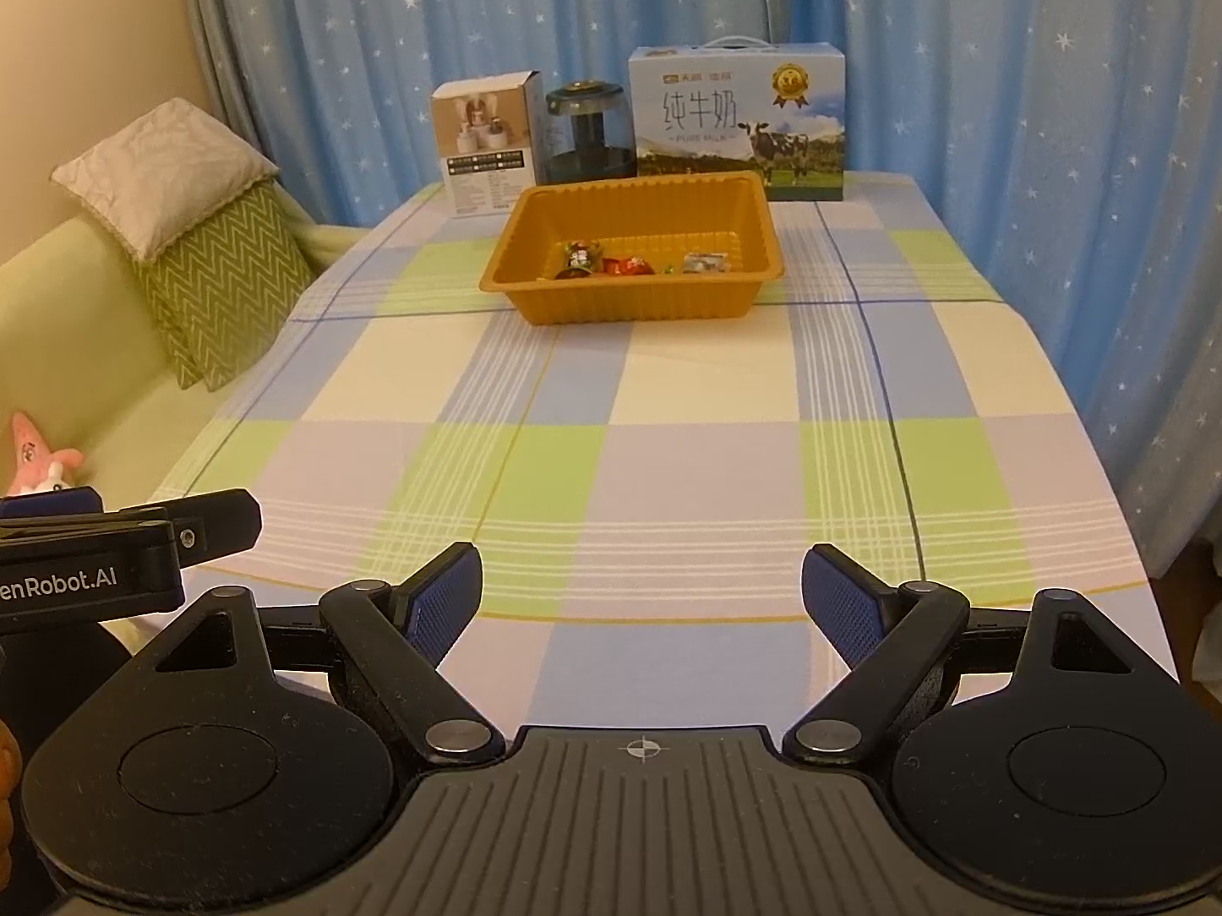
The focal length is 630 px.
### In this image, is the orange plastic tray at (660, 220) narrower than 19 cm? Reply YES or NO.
NO.

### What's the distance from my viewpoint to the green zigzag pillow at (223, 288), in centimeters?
The camera is 116.0 cm from the green zigzag pillow at (223, 288).

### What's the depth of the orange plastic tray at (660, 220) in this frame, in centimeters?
About 70.5 cm.

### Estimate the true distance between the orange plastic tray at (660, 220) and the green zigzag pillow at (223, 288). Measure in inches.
It comes to 41.5 in.

